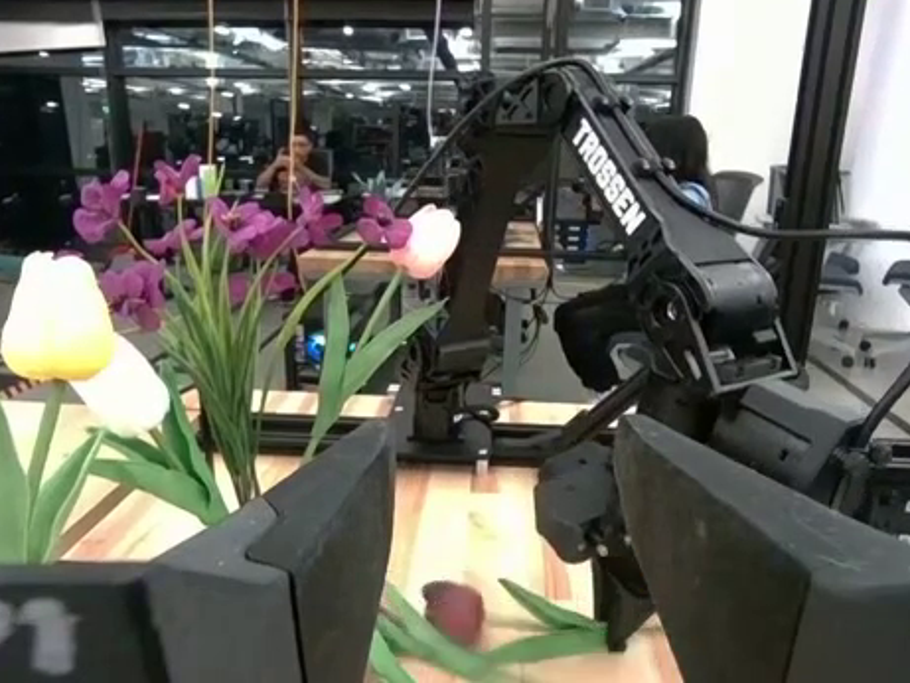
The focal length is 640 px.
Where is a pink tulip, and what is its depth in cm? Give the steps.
Position in the image: (429, 239)
Endpoints: (406, 275), (446, 209)
Apparent span = √((446 − 406)² + (275 − 209)²) = 77 px
Real span ≈ 5.0 cm
Depth = focal length × real span ÷ apparent span = 640 × 5.0 ÷ 77 = 41.6 cm
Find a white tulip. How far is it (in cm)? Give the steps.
Position in the image: (121, 383)
Endpoints: (96, 424), (149, 366)
Apparent span = √((149 − 96)² + (424 − 366)²) = 79 px
Real span ≈ 3.6 cm
Depth = focal length × real span ÷ apparent span = 640 × 3.6 ÷ 79 = 29.2 cm
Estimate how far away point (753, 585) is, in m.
0.07
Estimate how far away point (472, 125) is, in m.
0.52
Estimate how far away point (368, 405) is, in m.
0.85
